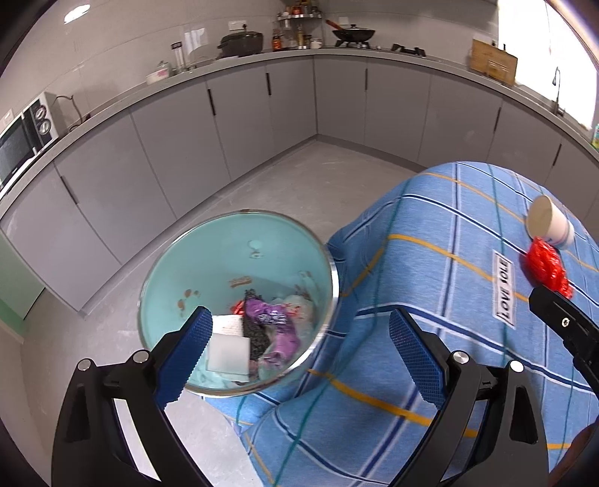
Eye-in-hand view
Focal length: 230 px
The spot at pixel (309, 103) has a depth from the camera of 1.44 m.
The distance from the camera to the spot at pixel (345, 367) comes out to 0.18 m.
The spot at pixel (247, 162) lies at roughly 1.32 m from the camera.
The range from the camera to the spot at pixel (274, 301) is 0.41 m.
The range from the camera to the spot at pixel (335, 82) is 1.28 m.
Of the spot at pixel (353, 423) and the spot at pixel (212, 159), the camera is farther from the spot at pixel (212, 159).
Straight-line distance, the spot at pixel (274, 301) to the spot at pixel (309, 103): 1.54 m.
